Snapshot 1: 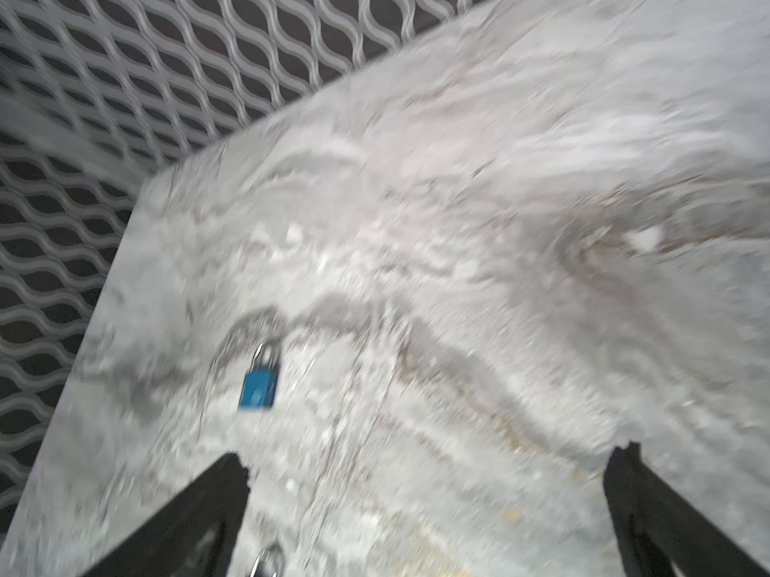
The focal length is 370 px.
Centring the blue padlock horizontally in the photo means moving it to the right.
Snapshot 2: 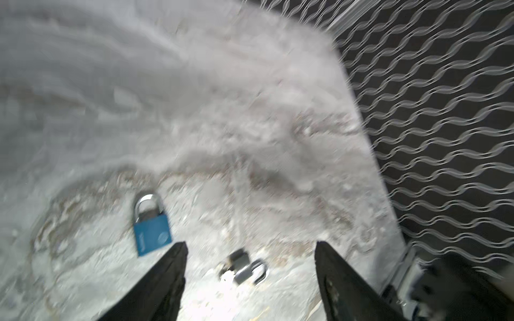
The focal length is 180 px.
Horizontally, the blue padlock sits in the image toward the left.
